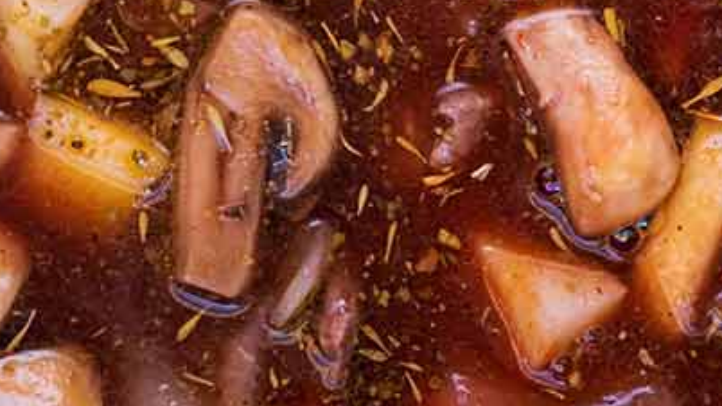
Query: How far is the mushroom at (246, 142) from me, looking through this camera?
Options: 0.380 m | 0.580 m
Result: 0.380 m
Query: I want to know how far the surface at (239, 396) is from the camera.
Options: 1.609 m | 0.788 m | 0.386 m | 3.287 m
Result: 0.386 m
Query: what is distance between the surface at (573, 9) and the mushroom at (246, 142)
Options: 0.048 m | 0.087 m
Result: 0.048 m
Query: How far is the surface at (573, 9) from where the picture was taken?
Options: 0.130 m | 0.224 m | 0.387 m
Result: 0.387 m
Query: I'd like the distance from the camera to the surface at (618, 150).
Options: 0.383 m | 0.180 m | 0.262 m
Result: 0.383 m
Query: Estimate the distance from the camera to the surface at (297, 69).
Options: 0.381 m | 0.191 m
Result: 0.381 m
